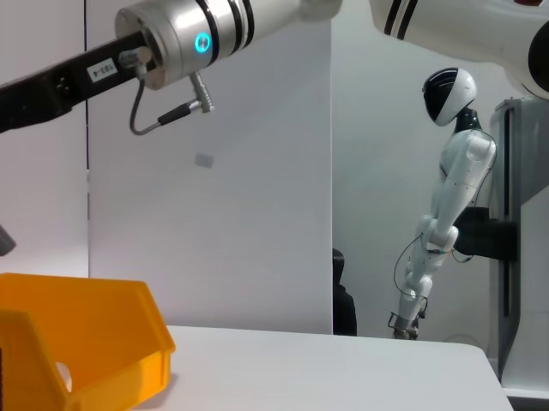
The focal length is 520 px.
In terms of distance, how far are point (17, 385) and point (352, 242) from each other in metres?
2.305

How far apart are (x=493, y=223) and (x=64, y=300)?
1782 millimetres

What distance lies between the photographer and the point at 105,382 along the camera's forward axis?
40.7 centimetres

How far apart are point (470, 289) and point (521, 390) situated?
705 millimetres

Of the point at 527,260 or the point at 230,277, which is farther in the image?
the point at 527,260

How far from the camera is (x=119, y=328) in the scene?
50.6cm

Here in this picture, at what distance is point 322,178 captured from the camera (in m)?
0.802

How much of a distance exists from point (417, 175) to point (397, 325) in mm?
883

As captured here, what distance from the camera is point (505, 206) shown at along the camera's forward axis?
2.010 metres

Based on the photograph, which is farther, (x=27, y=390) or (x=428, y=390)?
(x=428, y=390)

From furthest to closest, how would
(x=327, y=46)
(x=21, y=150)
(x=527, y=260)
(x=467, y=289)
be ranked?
(x=467, y=289)
(x=527, y=260)
(x=327, y=46)
(x=21, y=150)

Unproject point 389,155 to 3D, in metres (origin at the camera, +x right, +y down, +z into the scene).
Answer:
(0.598, -0.259, 2.581)

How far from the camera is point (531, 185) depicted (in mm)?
1923

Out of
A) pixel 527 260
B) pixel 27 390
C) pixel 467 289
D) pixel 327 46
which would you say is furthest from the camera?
pixel 467 289

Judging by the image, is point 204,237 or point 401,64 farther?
point 401,64

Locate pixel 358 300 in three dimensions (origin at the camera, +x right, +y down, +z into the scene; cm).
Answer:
(44.8, 46.4, 262.2)

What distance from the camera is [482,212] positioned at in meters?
2.004

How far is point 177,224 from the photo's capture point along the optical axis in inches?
33.14

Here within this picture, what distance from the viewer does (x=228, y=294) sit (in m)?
0.829

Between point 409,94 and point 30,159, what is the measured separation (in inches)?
84.39

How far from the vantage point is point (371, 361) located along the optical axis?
631 mm

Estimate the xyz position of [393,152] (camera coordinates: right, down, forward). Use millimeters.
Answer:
(614, -271, 2579)

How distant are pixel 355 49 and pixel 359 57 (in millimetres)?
47
